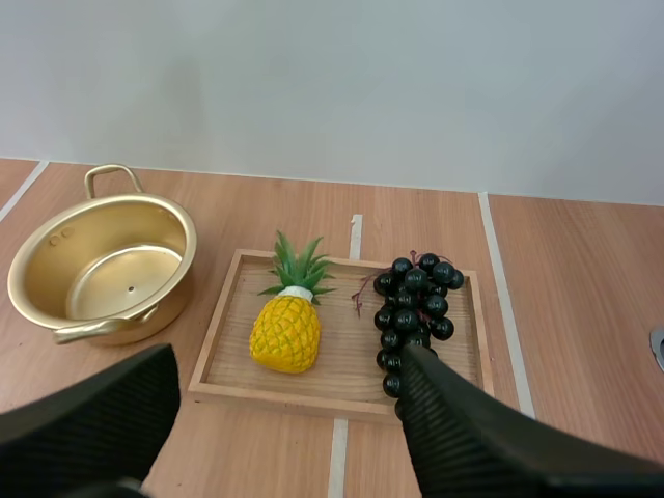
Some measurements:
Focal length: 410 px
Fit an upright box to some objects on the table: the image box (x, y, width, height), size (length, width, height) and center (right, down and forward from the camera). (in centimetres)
1. gold metal pot: [8, 165, 189, 179]; [16.1, 16.0, 9.0]; [-21.2, 2.1, 40.0] cm

